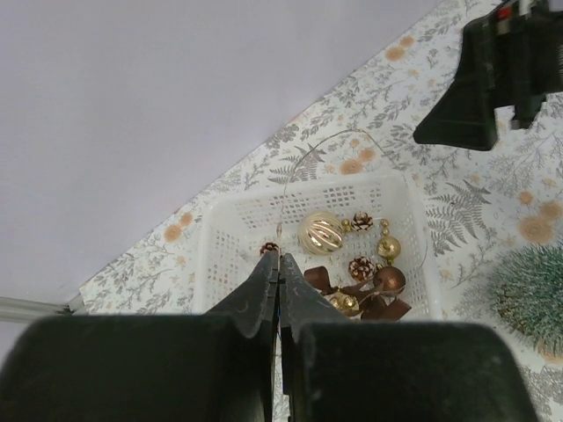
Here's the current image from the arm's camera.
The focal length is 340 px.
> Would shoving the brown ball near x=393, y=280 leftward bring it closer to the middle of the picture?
yes
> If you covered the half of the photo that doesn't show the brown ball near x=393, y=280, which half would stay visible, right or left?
right
